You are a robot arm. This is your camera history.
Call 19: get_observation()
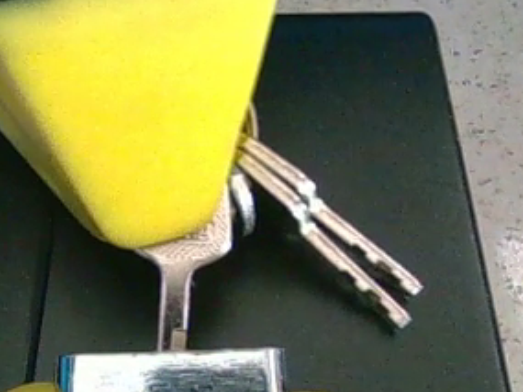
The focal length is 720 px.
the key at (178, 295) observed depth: 3.9 inches
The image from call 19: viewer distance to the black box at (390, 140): 5.2 inches
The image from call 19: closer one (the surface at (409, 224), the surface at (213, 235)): the surface at (213, 235)
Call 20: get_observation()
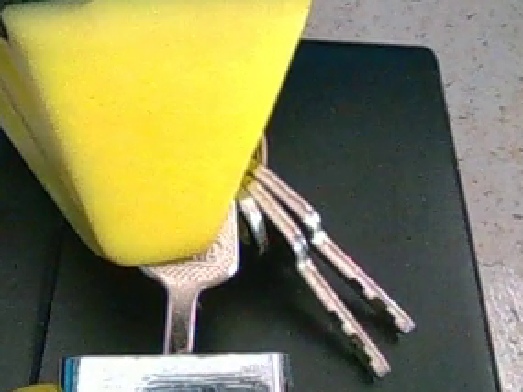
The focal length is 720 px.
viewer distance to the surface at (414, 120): 5.4 inches
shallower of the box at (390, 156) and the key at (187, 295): the key
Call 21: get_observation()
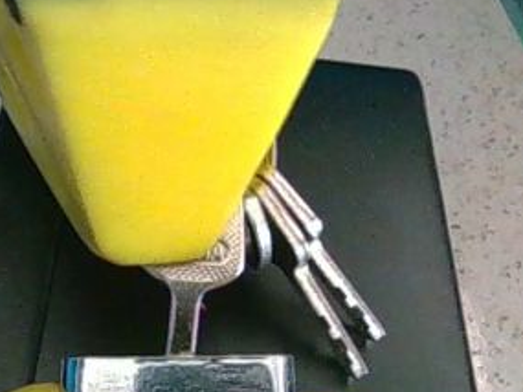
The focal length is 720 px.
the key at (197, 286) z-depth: 3.8 inches
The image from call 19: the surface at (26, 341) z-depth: 4.2 inches
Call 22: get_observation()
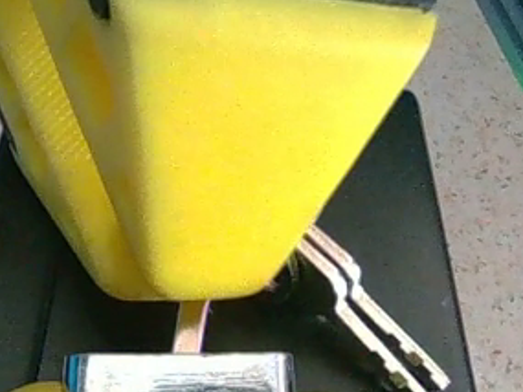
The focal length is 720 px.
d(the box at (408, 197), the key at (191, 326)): 2.1 inches
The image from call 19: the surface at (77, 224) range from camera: 4.6 inches
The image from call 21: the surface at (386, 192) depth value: 5.2 inches
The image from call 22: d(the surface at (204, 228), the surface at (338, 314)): 1.6 inches
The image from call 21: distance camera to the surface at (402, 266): 4.9 inches
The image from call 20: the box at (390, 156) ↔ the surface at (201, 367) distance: 2.4 inches
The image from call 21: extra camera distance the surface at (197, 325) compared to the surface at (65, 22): 1.2 inches
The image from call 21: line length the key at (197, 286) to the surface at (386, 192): 2.0 inches
